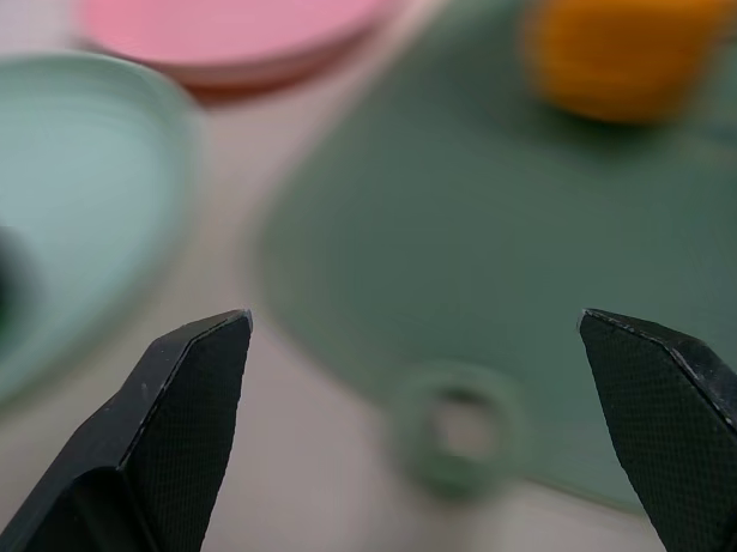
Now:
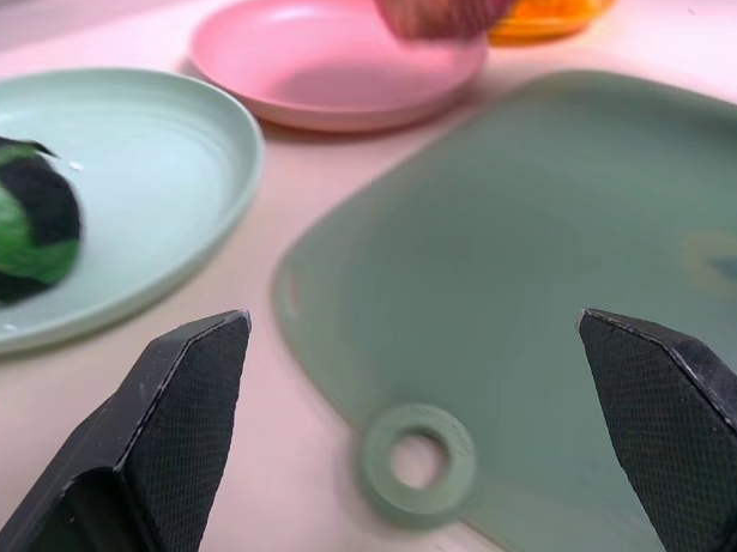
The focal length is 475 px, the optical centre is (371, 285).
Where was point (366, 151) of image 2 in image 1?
[310, 97]
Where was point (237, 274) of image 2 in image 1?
[207, 268]
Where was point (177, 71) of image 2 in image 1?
[74, 47]
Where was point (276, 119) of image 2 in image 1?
[201, 82]
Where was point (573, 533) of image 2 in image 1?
hidden
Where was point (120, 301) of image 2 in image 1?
[83, 332]
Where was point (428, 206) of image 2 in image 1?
[395, 143]
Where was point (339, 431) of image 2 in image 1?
[366, 415]
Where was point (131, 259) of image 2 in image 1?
[82, 280]
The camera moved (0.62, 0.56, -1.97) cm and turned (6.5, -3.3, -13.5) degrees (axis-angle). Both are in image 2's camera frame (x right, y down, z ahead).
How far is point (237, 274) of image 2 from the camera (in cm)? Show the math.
Match in image 1: (207, 268)
Lens distortion: small
With the camera's turn undone = (207, 268) rotated by (-6.5, 3.3, 13.5) degrees = (239, 287)
Shift in y = 287 - 274 = 13 px
Pixels from centre = 287 - 285 = 2 px
Depth = (focal length * move down - pixels from centre * move ahead) / shift = (475 * 0.56 - 2 * (-1.97)) / 13 = (266 - (-3.94)) / 13 = 269.94 / 13 = 20.8 cm
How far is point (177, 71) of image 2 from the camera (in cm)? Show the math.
Match in image 1: (74, 47)
Lens distortion: small
With the camera's turn undone = (74, 47) rotated by (-6.5, 3.3, 13.5) degrees = (177, 63)
Shift in y = 63 - 71 = -8 px, too small to triangulate
Depth by eye ~ 32.6 cm
